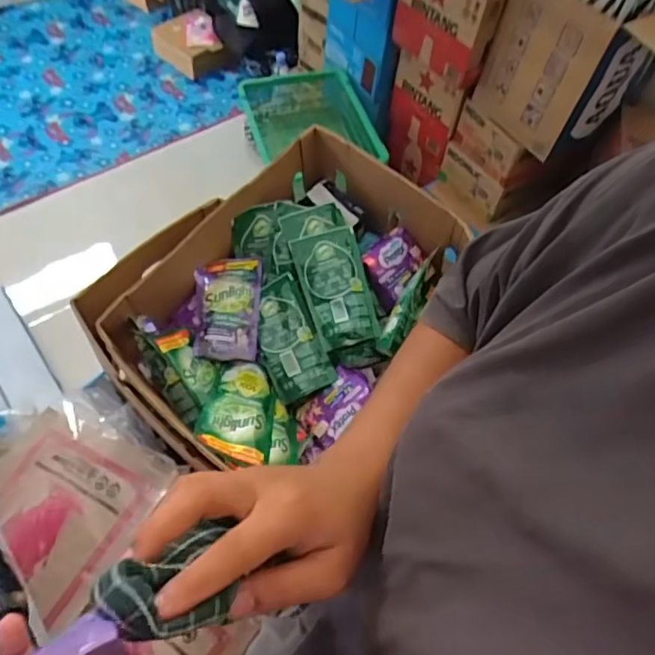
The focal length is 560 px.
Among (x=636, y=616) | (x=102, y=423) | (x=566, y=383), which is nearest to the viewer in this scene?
(x=636, y=616)

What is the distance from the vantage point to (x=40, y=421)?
87.1 centimetres

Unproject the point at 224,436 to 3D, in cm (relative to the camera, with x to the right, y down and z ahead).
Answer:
(-11.3, 12.0, 61.9)

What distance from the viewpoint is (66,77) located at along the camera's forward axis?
7.231ft

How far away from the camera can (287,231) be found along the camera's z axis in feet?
2.469

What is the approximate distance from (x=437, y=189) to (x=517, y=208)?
9.66 inches

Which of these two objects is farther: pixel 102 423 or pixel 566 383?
pixel 102 423

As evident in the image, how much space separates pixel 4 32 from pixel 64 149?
797 mm

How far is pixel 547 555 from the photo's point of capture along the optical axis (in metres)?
0.227

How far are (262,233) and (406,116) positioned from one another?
1.097 meters

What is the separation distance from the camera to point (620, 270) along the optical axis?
0.253 m

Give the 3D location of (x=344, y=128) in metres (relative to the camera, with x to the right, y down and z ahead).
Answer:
(0.054, -0.643, 1.815)

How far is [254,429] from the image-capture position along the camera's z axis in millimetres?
640

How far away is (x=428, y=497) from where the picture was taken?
287 mm

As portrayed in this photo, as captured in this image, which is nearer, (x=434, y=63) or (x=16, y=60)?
(x=434, y=63)

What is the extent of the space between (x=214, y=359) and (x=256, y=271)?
136 millimetres

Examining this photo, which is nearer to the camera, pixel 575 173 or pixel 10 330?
pixel 10 330

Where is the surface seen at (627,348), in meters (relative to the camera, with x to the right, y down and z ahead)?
(0.128, 0.009, 0.239)

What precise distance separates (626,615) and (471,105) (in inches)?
58.48

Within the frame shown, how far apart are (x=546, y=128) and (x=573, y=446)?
126.2 cm

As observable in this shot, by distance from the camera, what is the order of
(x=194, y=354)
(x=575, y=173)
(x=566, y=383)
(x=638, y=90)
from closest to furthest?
(x=566, y=383), (x=194, y=354), (x=638, y=90), (x=575, y=173)

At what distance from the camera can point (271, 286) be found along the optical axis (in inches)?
29.48

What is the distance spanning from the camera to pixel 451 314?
1.350ft
